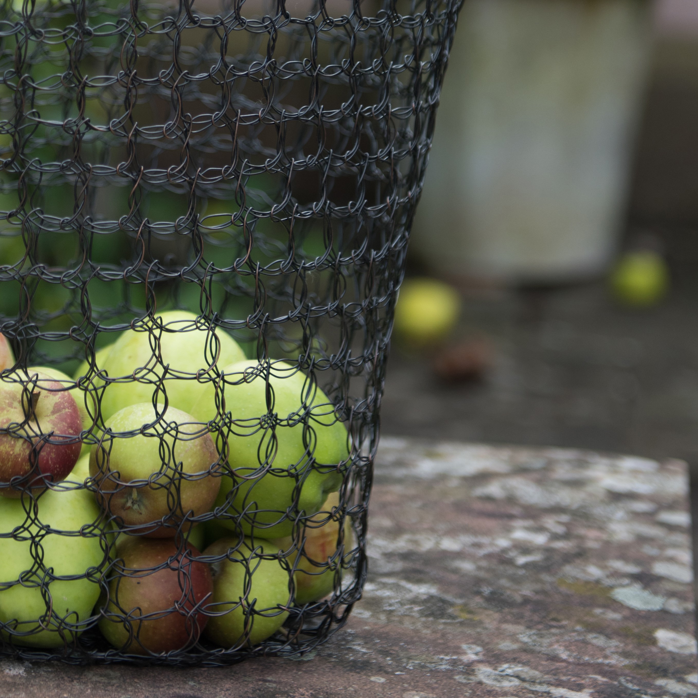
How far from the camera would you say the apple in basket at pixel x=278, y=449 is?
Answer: roughly 75.5 cm
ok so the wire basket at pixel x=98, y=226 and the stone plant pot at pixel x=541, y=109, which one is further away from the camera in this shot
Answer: the stone plant pot
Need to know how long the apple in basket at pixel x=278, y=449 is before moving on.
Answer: roughly 7.0 cm
